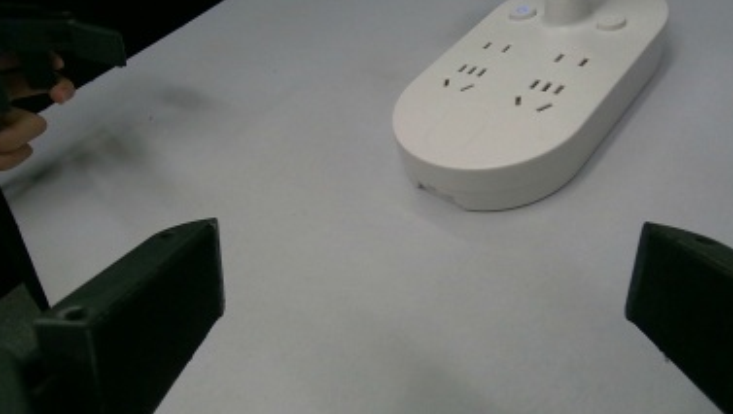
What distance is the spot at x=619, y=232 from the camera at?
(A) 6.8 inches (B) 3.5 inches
A
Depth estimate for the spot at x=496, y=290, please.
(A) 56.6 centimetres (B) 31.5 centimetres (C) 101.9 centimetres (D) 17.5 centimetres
D
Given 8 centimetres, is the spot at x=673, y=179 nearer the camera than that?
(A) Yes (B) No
B
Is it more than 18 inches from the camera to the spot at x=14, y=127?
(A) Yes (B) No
B
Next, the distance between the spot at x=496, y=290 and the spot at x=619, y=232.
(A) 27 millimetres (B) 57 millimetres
B
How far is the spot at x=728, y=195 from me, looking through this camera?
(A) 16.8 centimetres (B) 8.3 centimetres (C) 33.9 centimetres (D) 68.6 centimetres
A
